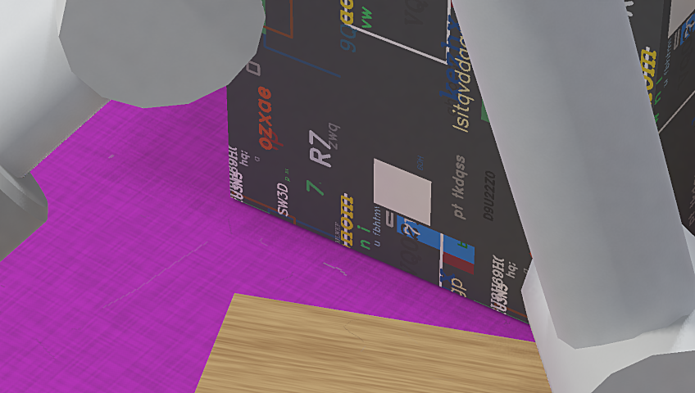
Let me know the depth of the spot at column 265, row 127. 1092 millimetres
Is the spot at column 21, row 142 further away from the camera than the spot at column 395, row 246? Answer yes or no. no
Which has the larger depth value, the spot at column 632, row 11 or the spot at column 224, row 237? the spot at column 224, row 237
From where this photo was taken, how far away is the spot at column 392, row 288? 1091 millimetres
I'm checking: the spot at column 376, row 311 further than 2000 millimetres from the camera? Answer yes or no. no
